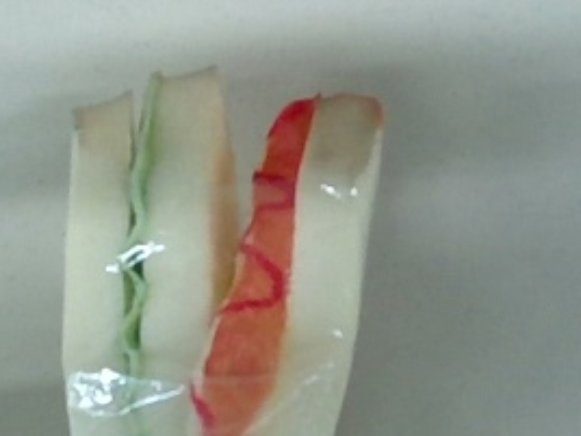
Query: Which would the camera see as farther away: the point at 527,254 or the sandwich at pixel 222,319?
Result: The point at 527,254
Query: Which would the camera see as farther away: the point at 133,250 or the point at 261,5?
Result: The point at 261,5
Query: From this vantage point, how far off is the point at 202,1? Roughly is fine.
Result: 7 inches
